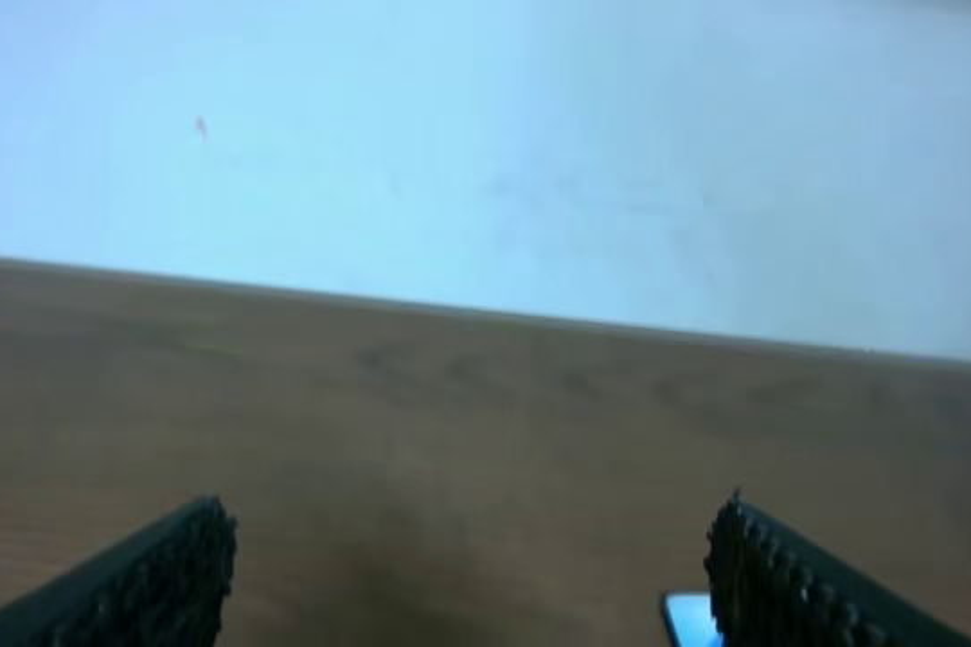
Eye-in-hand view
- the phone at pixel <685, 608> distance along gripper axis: 188 mm
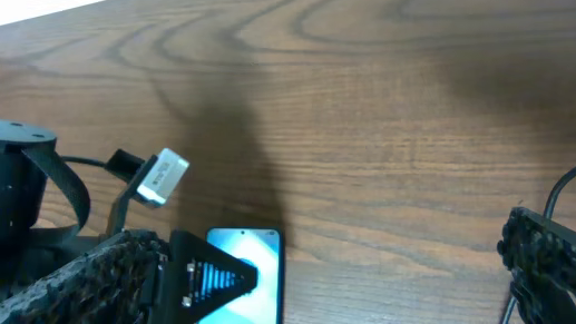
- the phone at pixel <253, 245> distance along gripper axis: 184 mm
